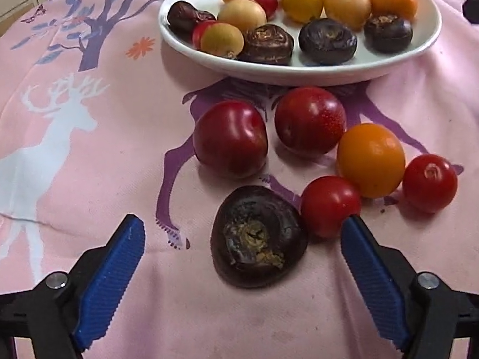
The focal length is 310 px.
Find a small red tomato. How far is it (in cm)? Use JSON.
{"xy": [329, 206], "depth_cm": 12.2}
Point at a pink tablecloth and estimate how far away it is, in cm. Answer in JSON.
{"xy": [56, 93], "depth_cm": 25.1}
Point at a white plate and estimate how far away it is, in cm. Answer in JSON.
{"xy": [423, 48], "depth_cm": 17.0}
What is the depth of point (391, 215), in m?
0.138
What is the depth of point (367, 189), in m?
0.133
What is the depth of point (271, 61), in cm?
20.3
